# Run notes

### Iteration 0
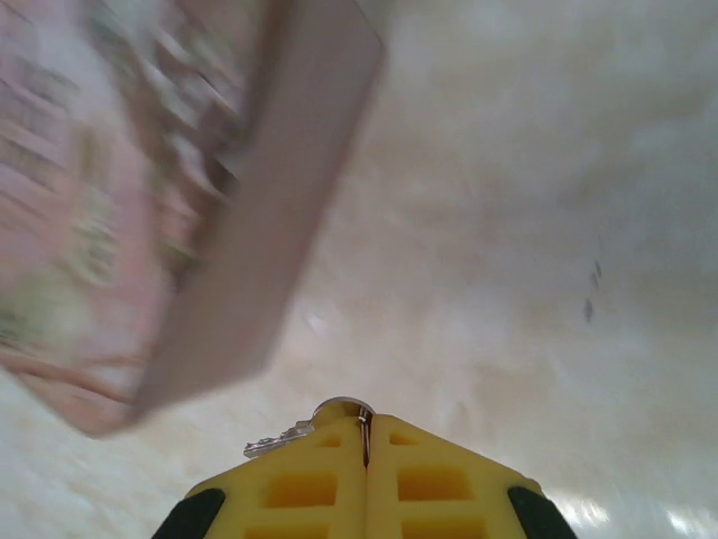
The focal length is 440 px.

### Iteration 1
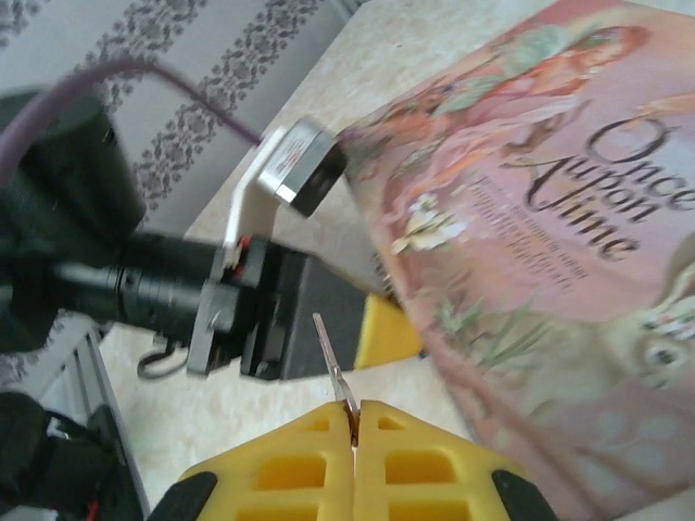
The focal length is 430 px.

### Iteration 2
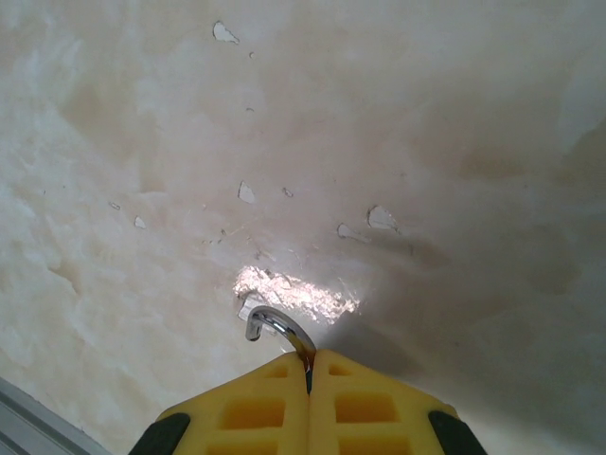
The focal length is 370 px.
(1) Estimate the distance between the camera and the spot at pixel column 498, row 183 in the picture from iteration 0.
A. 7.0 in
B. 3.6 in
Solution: A. 7.0 in
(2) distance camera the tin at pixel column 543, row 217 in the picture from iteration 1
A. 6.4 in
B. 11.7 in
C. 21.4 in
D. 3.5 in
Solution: A. 6.4 in
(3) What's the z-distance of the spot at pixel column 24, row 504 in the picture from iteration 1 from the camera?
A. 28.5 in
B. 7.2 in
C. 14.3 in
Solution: C. 14.3 in
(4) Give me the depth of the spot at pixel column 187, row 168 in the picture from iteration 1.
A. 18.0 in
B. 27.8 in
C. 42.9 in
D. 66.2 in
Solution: B. 27.8 in
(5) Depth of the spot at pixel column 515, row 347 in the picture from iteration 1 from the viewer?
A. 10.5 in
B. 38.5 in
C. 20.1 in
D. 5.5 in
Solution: D. 5.5 in
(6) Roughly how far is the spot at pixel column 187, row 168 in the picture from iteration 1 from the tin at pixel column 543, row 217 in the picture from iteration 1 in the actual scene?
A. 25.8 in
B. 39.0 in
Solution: A. 25.8 in
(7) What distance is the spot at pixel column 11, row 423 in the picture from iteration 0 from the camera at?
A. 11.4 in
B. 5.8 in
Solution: A. 11.4 in
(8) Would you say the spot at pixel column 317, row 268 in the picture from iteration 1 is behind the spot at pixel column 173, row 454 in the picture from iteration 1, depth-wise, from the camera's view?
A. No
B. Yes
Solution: A. No
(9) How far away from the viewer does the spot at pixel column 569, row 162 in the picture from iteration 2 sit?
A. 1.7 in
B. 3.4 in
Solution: B. 3.4 in
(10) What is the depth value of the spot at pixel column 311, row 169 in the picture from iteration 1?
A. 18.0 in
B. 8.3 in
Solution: B. 8.3 in
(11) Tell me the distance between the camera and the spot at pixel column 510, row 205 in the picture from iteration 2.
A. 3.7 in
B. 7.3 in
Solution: A. 3.7 in
